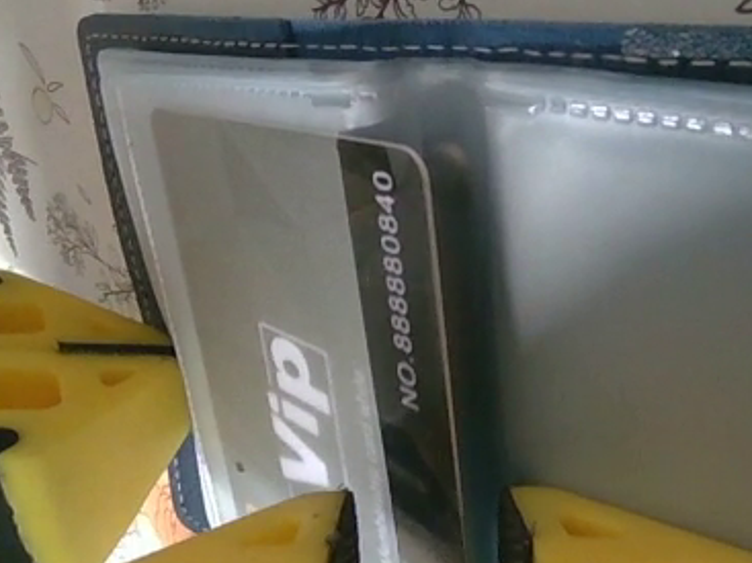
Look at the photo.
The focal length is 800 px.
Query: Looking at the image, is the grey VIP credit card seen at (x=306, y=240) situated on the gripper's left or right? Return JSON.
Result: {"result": "left"}
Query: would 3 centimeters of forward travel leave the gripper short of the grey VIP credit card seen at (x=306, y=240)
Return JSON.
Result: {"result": false}
